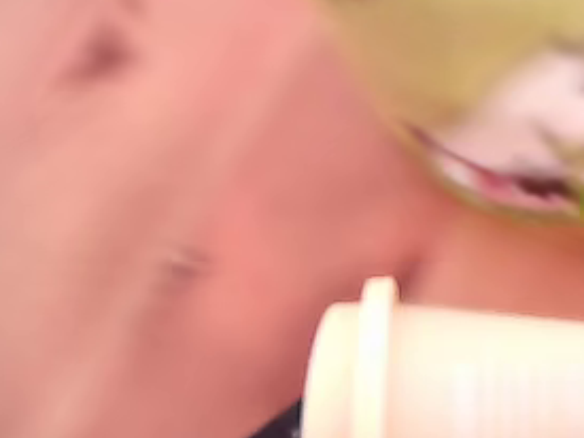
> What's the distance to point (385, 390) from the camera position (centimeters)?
10.6 cm or so.
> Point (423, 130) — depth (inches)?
The camera is 5.8 in from point (423, 130).
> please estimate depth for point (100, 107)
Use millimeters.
It's 214 mm away.
